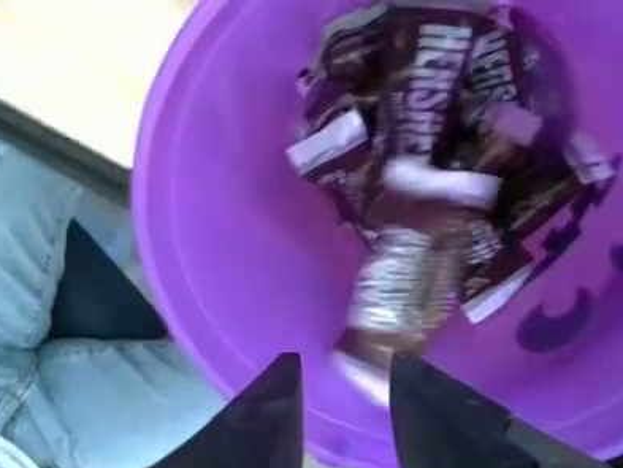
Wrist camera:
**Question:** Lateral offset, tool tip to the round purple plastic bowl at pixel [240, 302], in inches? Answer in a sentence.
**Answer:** The horizontal offset in the image from the tool tip to the round purple plastic bowl at pixel [240, 302] is 1.2 inches to the left.

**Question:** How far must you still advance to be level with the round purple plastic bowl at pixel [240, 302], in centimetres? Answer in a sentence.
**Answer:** In the gripper's forward direction, the gap from the tips to the round purple plastic bowl at pixel [240, 302] measures 5.6 centimetres.

